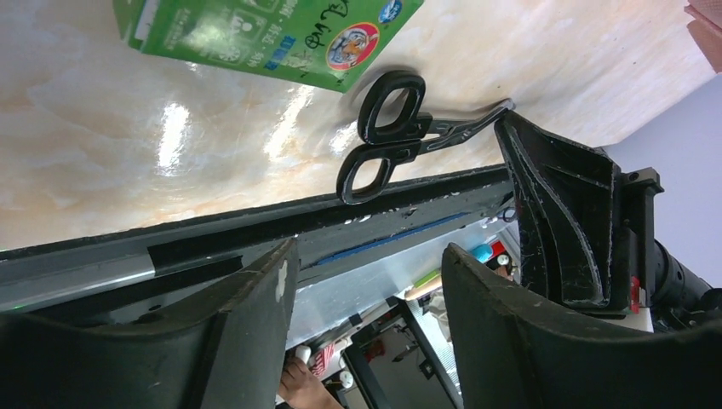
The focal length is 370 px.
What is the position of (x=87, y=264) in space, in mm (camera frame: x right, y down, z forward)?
(-126, 27, 163)

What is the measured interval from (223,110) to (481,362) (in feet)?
0.339

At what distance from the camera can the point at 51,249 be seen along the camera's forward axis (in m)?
0.148

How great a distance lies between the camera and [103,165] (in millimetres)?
108

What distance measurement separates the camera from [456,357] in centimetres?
11.8

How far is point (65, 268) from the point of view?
158mm

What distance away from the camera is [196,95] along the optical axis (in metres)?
0.104

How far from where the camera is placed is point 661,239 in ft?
2.403

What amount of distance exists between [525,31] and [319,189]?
0.125 m

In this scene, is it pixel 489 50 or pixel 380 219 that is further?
pixel 380 219

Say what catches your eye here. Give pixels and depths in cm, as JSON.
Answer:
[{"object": "green printed carton", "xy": [272, 34], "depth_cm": 7.7}]

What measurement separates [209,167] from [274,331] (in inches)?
2.54

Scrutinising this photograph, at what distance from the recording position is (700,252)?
69.4 cm

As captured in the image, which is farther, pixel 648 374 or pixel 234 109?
pixel 234 109

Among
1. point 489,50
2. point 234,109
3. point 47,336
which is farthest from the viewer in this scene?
point 489,50

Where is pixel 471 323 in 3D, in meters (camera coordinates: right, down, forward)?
(0.029, 0.033, 0.103)

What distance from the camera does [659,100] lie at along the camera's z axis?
0.523 m

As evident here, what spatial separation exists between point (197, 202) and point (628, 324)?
0.228 meters
